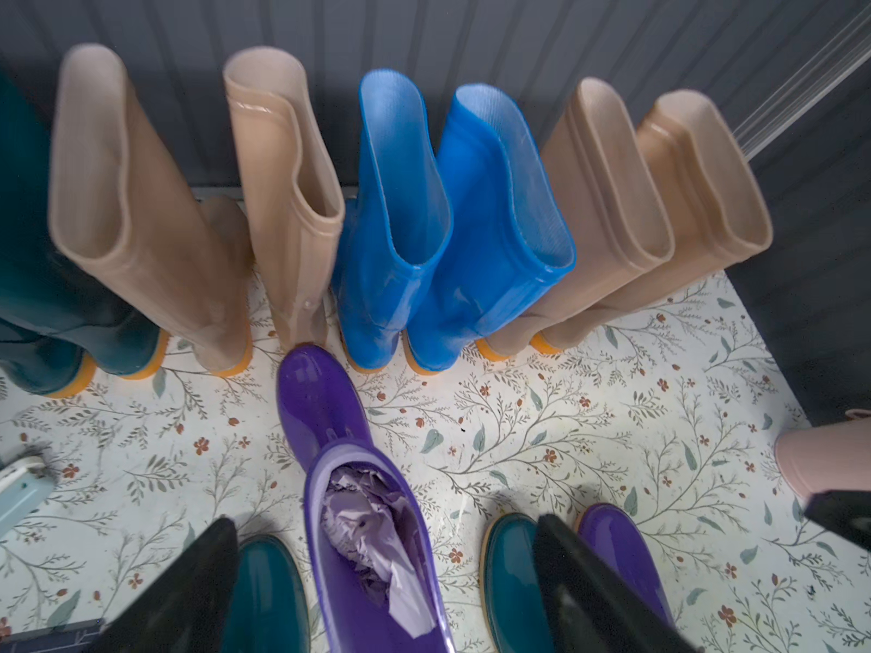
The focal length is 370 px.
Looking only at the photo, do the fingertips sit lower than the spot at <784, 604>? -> no
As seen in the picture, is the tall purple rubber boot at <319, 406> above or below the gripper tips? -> above
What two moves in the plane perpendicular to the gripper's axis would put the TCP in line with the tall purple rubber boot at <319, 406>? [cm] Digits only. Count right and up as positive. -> -6.4, -14.8
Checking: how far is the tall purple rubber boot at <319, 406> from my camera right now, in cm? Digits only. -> 37.0
